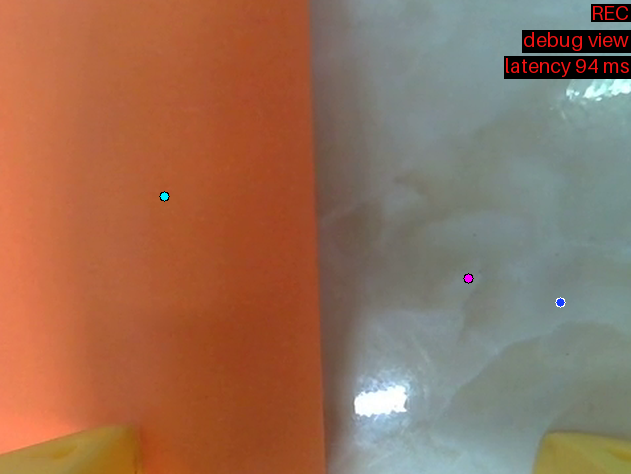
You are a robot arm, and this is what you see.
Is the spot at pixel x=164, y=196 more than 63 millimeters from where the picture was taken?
Yes
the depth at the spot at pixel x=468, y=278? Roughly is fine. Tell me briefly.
Seen from the camera, the spot at pixel x=468, y=278 lies at a depth of 82 millimeters.
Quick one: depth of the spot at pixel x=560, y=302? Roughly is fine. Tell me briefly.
The estimated depth of the spot at pixel x=560, y=302 from the camera is 79 millimeters.
